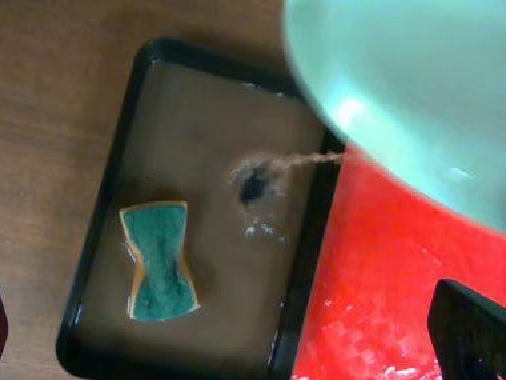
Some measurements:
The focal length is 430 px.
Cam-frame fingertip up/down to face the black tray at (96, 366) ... down
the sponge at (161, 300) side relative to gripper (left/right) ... left
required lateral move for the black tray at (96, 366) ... left
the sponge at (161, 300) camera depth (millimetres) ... 345
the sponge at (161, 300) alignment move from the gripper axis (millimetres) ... 47 to the left, then 186 down
